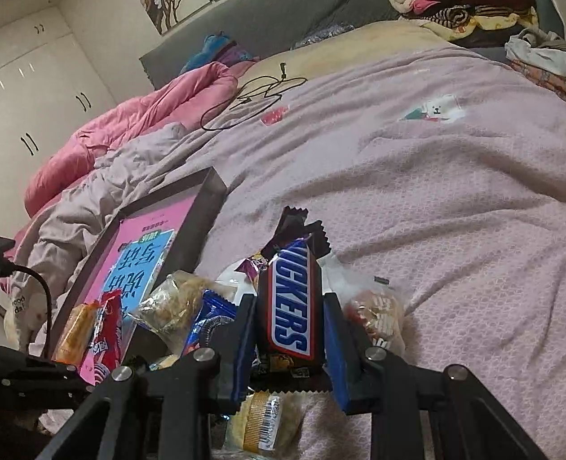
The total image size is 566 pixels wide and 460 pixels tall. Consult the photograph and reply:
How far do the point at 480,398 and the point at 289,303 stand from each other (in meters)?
0.080

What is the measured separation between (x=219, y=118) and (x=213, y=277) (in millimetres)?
502

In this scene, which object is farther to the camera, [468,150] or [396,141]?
[396,141]

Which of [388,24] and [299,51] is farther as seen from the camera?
[299,51]

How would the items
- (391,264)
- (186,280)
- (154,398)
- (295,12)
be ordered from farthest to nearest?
(295,12) > (186,280) > (391,264) > (154,398)

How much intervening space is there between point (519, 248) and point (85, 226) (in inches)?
25.76

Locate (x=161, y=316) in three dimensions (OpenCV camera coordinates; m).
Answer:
(-0.089, 0.063, 0.181)

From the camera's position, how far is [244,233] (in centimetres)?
25.6

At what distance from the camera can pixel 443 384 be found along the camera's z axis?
62mm

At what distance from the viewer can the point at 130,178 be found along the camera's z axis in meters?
0.552

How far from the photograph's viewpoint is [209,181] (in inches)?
12.94

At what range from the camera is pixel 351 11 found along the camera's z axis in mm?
1402

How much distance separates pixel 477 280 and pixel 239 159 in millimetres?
344

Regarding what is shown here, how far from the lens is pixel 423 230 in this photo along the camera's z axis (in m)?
0.168

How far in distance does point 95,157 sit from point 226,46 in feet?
4.862

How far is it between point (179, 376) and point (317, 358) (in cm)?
5.3

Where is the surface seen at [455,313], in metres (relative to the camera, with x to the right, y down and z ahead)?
(0.094, 0.046, 0.125)

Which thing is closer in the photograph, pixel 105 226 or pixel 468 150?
pixel 468 150

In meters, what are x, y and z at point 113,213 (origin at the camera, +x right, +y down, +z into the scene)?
(-0.359, -0.036, 0.506)

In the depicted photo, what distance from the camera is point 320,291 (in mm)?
115

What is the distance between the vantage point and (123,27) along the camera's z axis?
5.970 ft

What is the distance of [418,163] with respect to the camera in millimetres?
195

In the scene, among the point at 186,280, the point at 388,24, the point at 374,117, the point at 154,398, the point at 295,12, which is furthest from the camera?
the point at 295,12
